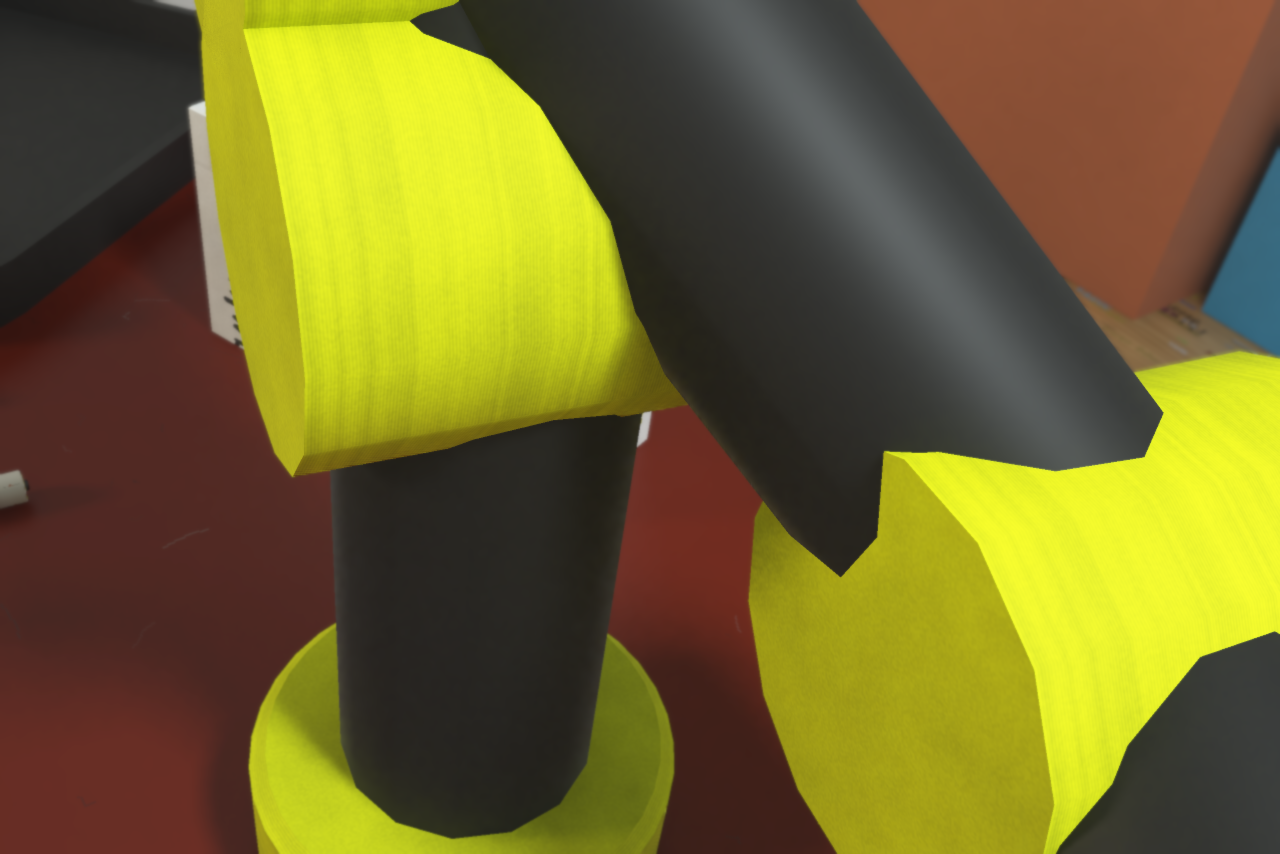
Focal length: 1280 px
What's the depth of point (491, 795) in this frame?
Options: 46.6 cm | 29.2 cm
29.2 cm

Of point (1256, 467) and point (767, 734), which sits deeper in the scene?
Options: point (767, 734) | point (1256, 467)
point (767, 734)

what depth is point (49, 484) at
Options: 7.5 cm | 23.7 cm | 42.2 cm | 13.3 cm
42.2 cm

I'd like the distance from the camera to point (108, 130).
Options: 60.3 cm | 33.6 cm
60.3 cm

